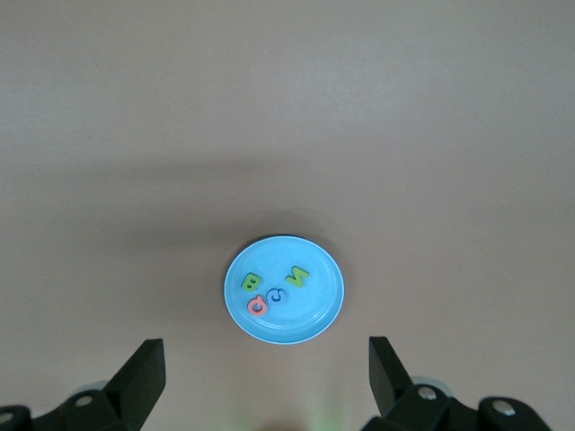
the blue plate measured width ... 20cm
the blue plate range from camera ... 59cm
